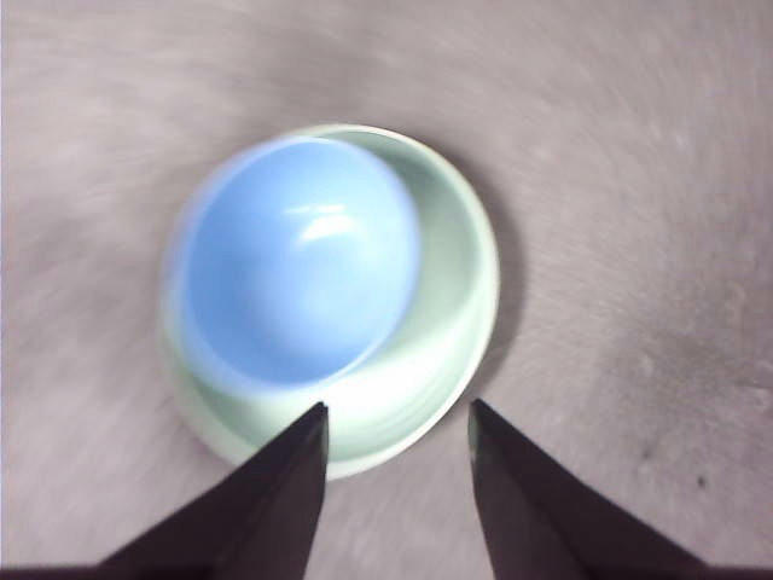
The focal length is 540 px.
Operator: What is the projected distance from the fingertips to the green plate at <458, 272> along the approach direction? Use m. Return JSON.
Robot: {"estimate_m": 0.171}
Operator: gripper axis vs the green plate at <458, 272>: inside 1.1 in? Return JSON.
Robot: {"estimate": false}
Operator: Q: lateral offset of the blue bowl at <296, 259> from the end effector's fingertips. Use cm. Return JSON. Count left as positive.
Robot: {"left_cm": 6.0}
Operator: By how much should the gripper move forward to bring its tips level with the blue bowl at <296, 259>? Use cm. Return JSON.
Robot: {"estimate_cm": 20.3}
